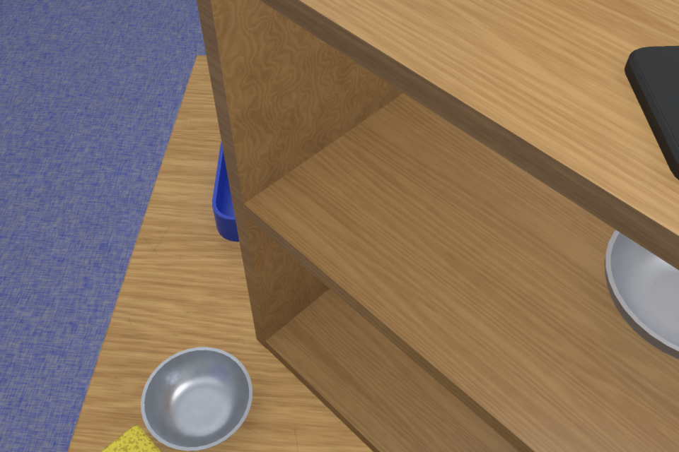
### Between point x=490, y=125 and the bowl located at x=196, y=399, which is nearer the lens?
point x=490, y=125

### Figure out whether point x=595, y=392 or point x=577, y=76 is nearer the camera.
point x=577, y=76

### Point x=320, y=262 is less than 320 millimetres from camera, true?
nope

